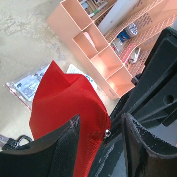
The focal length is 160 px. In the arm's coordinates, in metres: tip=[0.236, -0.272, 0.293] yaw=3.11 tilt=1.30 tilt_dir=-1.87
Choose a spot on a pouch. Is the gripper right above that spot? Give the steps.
Pouch: pixel (64, 99)
Spot straight below the gripper: (94, 118)
Offset right in the image: about -0.014 m
Offset up in the image: about 0.026 m
Image right, in the arm's axes = (cos(yaw), sin(yaw)) = (cos(3.11), sin(3.11)) = (-1.000, 0.032)
Image up, in the arm's axes = (-sin(yaw), cos(yaw)) = (-0.032, -1.000)
Move = offset right * image right + offset up * image up = -0.014 * (-1.000, 0.032) + 0.026 * (-0.032, -1.000) = (0.013, -0.026) m
Goal = tip + move = (0.236, -0.272) + (0.013, -0.026) = (0.249, -0.298) m
Distance to move = sqrt(0.013^2 + (-0.026)^2) = 0.029 m
Lined up (within 0.02 m)? 0.029 >= 0.02, so no
